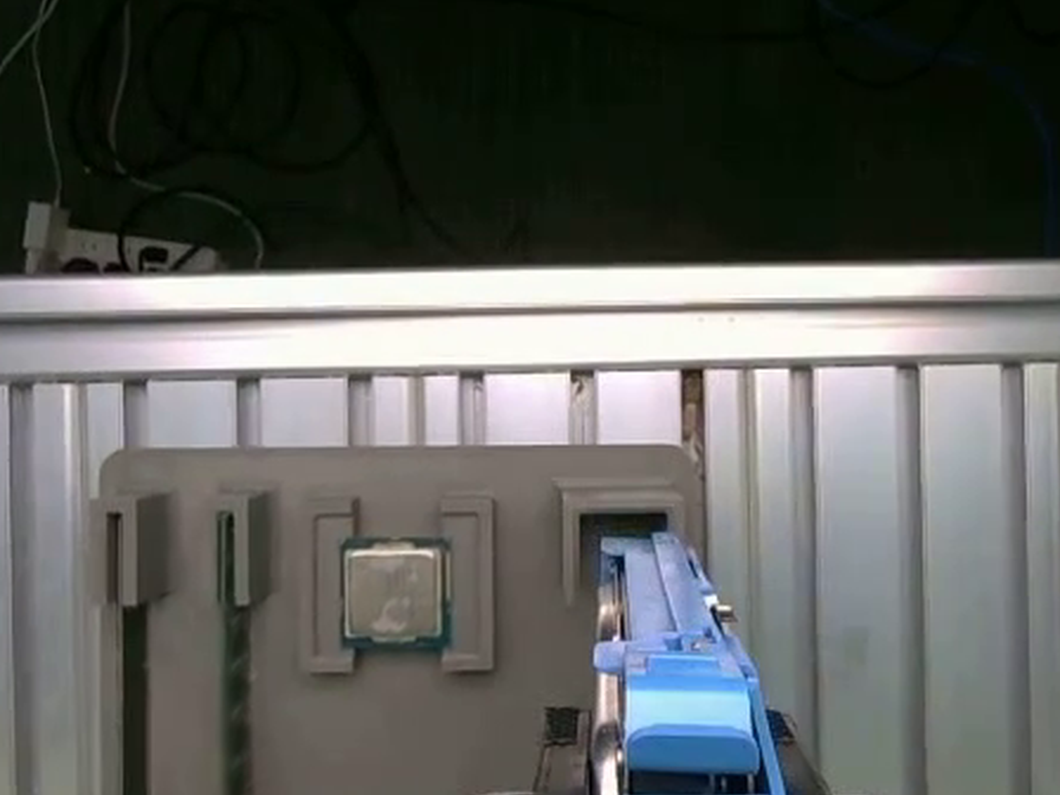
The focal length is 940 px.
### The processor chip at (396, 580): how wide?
The processor chip at (396, 580): about 1.3 in.

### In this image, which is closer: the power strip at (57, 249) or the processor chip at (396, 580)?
It's the processor chip.

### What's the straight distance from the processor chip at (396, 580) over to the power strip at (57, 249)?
I'd say 40.1 in.

